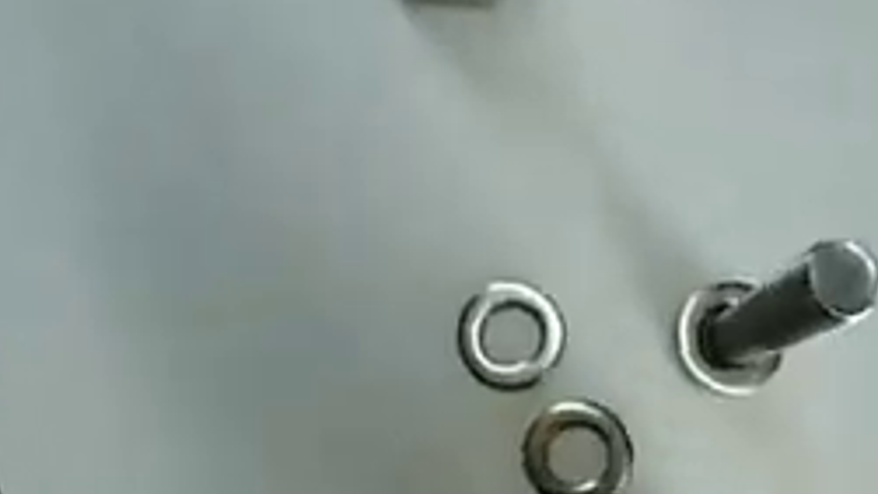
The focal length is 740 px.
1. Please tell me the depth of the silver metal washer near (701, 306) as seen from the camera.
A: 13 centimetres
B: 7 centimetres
A
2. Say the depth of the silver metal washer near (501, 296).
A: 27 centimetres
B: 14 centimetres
B
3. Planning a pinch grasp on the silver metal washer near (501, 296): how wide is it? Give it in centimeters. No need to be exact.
2 centimetres
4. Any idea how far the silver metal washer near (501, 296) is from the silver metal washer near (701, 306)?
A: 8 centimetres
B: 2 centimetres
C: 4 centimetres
C
